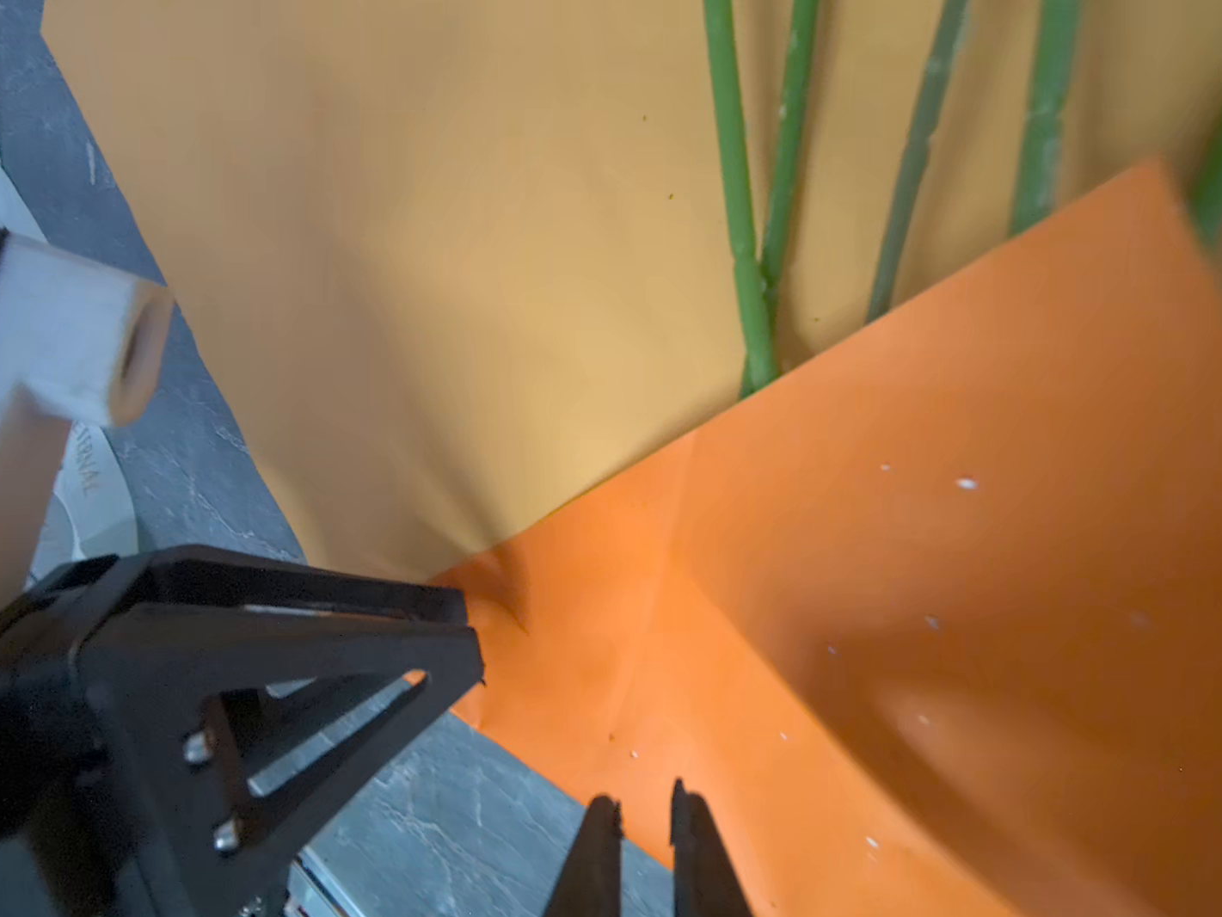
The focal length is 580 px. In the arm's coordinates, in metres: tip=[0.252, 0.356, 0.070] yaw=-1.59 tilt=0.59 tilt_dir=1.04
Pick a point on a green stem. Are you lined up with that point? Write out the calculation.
Green stem: at (948, 37)
Going straight down, the gripper lands at: (742, 689)
Gap right in the picture: about 0.032 m
Gap up in the picture: about 0.122 m
Picture right, in the arm's axes = (cos(yaw), sin(yaw)) = (cos(-1.59), sin(-1.59)) = (-0.019, -1.000)
Picture up, in the arm's axes = (-sin(yaw), cos(yaw)) = (1.000, -0.019)
Move = gap right * picture right + gap up * picture up = 0.032 * (-0.019, -1.000) + 0.122 * (1.000, -0.019) = (0.121, -0.034) m
Target = tip + move = (0.252, 0.356) + (0.121, -0.034) = (0.373, 0.322) m
Length of the move = sqrt(0.121^2 + (-0.034)^2) = 0.126 m
Lined up (within 0.02 m)? 0.126 >= 0.02, so no
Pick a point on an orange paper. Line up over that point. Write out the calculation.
Orange paper: at (993, 862)
Going straight down, the gripper lands at: (742, 689)
Gap right in the picture: about 0.052 m
Gap up in the picture: about -0.019 m
Picture right, in the arm's axes = (cos(yaw), sin(yaw)) = (cos(-1.59), sin(-1.59)) = (-0.019, -1.000)
Picture up, in the arm's axes = (-sin(yaw), cos(yaw)) = (1.000, -0.019)
Move = gap right * picture right + gap up * picture up = 0.052 * (-0.019, -1.000) + (-0.019) * (1.000, -0.019) = (-0.020, -0.052) m
Target = tip + move = (0.252, 0.356) + (-0.020, -0.052) = (0.232, 0.304) m
Length of the move = sqrt((-0.020)^2 + (-0.052)^2) = 0.056 m
Already lined up (within 0.02 m)? 0.056 >= 0.02, so no
